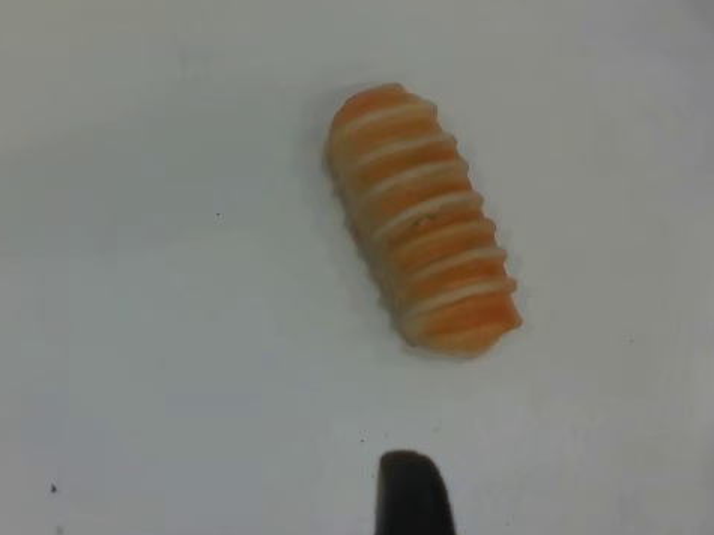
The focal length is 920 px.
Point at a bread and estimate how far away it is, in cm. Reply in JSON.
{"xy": [426, 217], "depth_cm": 45.1}
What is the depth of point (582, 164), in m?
0.506
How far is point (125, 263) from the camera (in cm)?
48.9
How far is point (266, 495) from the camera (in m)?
0.456
